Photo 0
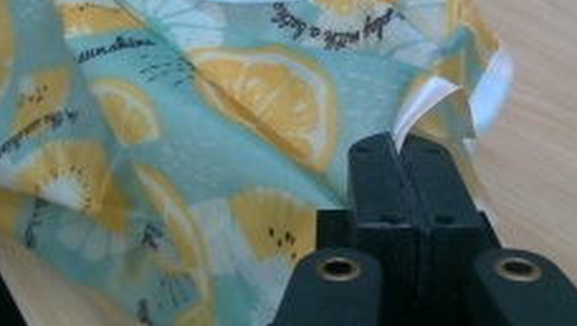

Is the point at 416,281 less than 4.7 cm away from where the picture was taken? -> No.
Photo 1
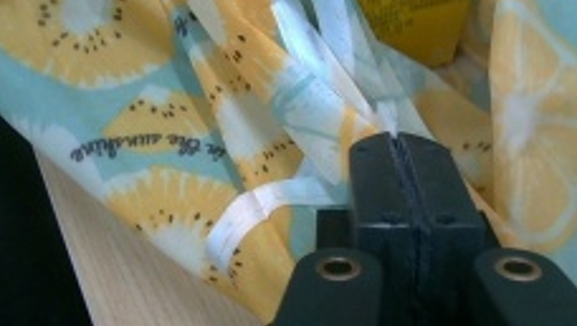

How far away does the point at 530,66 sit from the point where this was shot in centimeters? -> 11.1 cm.
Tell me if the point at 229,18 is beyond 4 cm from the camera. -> Yes.
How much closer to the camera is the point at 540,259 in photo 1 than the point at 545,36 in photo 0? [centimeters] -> 26.2 cm.
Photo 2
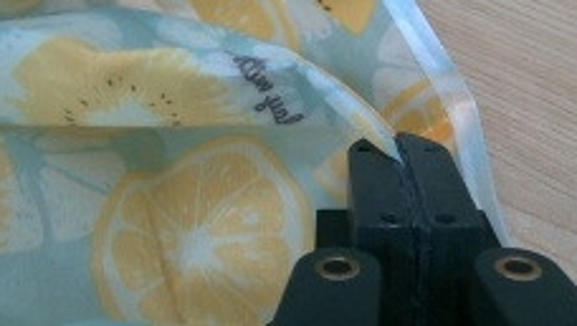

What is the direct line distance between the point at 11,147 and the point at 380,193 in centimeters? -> 9.3 cm.
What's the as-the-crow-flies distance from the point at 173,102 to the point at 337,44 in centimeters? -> 4.3 cm.
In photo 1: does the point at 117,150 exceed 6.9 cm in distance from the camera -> Yes.
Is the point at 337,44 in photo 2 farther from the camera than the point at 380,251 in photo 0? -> Yes.
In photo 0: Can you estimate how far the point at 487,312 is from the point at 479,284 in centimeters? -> 0.4 cm.
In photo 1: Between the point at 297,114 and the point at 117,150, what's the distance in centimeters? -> 4.6 cm.
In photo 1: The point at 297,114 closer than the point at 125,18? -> Yes.
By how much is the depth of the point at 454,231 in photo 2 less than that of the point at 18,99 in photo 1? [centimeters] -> 6.3 cm.
